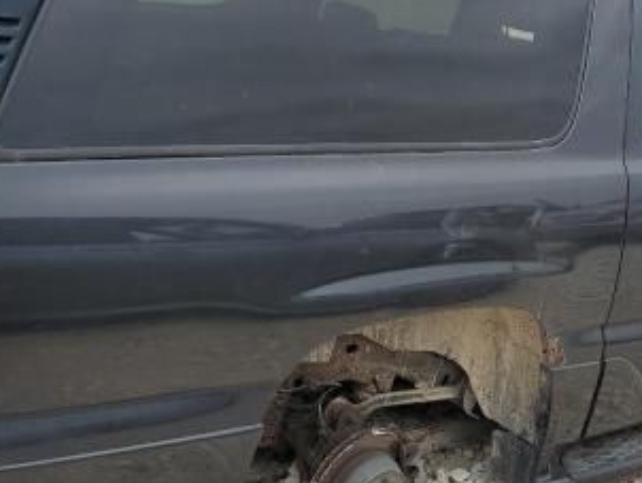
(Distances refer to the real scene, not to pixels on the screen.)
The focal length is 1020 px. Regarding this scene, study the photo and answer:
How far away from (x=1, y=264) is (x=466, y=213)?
109cm

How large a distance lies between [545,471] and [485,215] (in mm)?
969

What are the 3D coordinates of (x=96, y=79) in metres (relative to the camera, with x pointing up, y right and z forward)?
(0.32, -0.44, 2.04)

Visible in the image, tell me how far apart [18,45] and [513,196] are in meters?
1.23

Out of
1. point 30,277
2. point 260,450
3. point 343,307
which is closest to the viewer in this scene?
point 30,277

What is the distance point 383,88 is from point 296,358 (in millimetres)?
662

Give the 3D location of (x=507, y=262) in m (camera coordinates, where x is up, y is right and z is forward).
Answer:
(-0.05, 0.47, 2.59)

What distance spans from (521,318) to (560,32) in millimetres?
776

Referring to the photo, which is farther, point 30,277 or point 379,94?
point 379,94

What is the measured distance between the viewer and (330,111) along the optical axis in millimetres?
2332

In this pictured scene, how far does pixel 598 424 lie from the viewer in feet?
10.2

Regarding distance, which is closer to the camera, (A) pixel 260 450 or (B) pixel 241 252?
(B) pixel 241 252

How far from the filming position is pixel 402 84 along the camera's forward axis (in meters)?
2.43

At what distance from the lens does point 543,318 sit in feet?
9.02

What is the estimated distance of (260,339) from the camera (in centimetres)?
230

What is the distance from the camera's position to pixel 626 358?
300 cm

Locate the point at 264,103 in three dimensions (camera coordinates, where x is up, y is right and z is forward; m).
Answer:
(0.30, -0.12, 2.24)

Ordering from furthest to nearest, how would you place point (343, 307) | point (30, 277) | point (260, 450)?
point (260, 450), point (343, 307), point (30, 277)

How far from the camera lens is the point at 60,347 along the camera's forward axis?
2.08 m

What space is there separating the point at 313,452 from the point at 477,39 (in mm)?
1204

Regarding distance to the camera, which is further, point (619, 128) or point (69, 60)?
point (619, 128)

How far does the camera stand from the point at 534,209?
8.49 feet

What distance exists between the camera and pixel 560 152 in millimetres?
2662
